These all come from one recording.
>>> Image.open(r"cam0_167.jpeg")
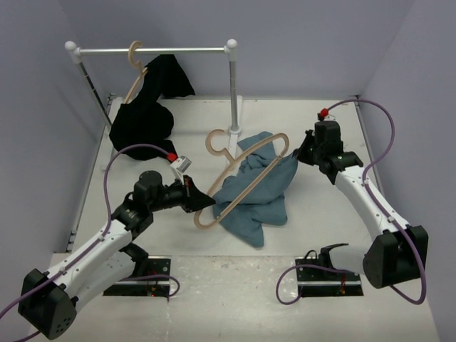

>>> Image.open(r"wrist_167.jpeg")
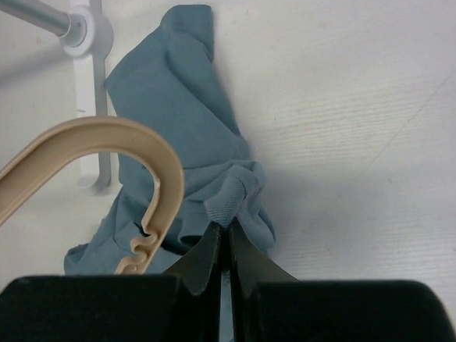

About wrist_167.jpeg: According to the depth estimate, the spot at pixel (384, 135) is 27 cm from the camera.
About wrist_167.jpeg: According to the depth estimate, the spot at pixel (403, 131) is 26 cm from the camera.
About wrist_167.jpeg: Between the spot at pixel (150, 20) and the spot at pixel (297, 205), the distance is 26 cm.
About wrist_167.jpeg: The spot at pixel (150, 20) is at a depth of 35 cm.
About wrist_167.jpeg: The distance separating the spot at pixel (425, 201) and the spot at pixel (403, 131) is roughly 6 cm.
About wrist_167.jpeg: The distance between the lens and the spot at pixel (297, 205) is 30 cm.
